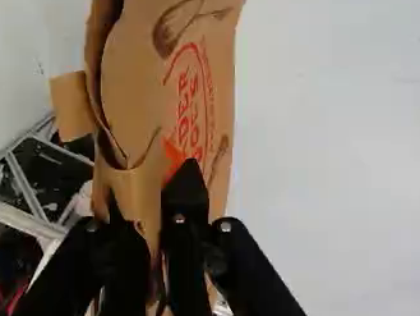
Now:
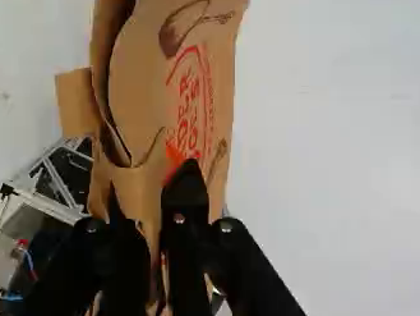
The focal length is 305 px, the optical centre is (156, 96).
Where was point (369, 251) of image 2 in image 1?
[363, 242]
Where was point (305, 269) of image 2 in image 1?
[297, 260]
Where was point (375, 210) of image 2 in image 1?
[372, 201]
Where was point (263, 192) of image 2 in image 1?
[256, 182]
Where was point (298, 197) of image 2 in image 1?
[292, 187]
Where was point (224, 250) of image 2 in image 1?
on the gripper
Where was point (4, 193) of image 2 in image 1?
out of view
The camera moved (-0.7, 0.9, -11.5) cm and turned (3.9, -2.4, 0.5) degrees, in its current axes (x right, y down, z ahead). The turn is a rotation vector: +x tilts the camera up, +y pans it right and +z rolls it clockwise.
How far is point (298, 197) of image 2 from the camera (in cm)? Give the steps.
In image 1: (292, 187)
Lens distortion: small
Without the rotation = (292, 187) rotated by (-3.9, 2.4, -0.5) degrees = (312, 211)
Parallax in x = 312 − 298 = 14 px
Pixels from centre = 312 − 156 = 156 px
Depth = (focal length × move right − pixels from centre × move ahead) / parallax = (305 × (-0.7) − 156 × (-11.5)) / 14 = (-213.5 − (-1794)) / 14 = 1580.5 / 14 = 112.9 cm
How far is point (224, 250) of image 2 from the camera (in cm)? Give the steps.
In image 1: it moves with the camera, so can't triangulate
Estimated depth ≈ 11.7 cm
